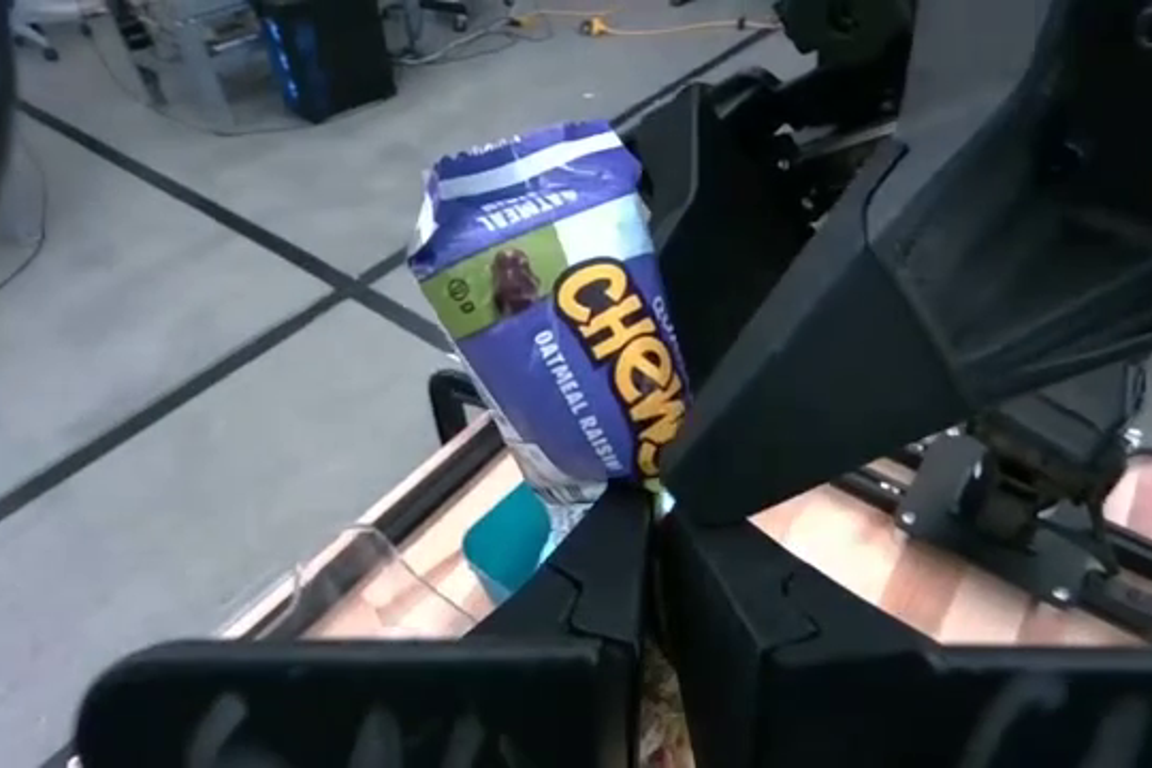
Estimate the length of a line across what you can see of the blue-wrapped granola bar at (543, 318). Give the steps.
Physical size ≈ 3.1 cm
Endpoints: (450, 338), (665, 293)
Apparent size = sqrt((665 - 450)^2 + (338 - 293)^2) = 220 px
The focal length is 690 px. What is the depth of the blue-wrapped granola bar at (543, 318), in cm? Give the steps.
Distance from the camera = focal length * physical size / apparent size = 690 * 3.1 / 220 = 9.7 cm
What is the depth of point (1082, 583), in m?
0.470
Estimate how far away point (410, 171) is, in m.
2.797
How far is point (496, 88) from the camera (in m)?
3.394
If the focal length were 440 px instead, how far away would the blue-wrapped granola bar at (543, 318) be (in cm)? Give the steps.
Distance from the camera = focal length * physical size / apparent size = 440 * 3.1 / 220 = 6.2 cm
